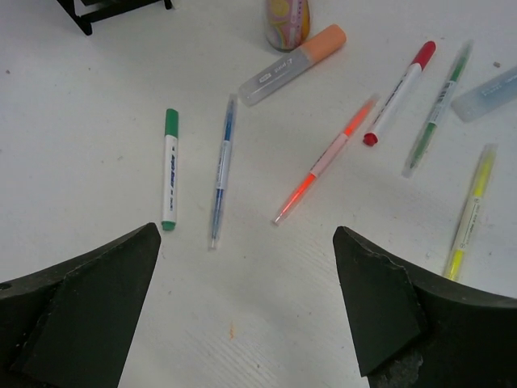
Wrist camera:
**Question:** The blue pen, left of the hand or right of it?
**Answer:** left

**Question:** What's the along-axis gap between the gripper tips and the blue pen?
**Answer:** ~12.5 cm

